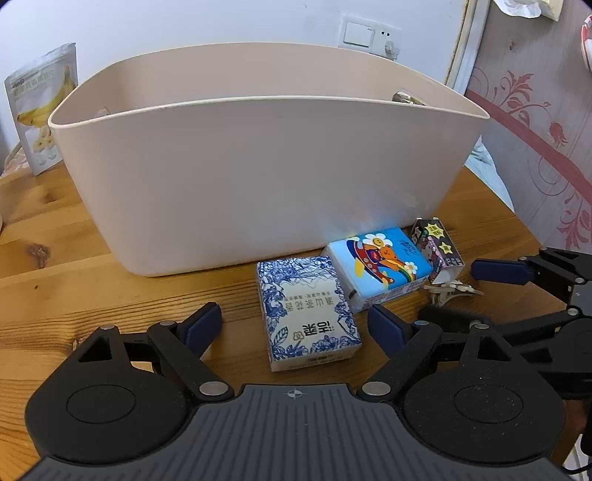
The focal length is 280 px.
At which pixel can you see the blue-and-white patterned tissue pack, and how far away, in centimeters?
(309,311), 14.6 centimeters

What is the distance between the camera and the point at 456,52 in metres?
0.566

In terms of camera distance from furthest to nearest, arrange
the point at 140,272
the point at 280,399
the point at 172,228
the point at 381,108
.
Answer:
1. the point at 140,272
2. the point at 172,228
3. the point at 381,108
4. the point at 280,399

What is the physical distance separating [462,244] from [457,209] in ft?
0.188

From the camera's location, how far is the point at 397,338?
104 millimetres

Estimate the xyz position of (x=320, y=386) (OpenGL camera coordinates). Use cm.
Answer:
(0.6, -3.6, -6.2)

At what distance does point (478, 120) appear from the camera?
0.141 metres

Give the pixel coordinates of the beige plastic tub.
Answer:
(266,178)

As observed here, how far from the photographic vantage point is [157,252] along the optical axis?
145mm

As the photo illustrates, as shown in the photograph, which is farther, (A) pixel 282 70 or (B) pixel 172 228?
(A) pixel 282 70

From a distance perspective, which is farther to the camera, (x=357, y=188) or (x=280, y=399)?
(x=357, y=188)

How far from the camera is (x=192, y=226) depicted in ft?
0.450

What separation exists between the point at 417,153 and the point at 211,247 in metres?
0.134

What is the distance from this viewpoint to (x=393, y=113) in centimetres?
11.5

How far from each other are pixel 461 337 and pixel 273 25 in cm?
59.1

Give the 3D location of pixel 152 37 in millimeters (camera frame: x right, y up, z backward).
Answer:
(-266, 384, -356)

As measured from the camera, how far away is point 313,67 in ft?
0.889

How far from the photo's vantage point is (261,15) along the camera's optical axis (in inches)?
15.84

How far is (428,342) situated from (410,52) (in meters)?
0.759
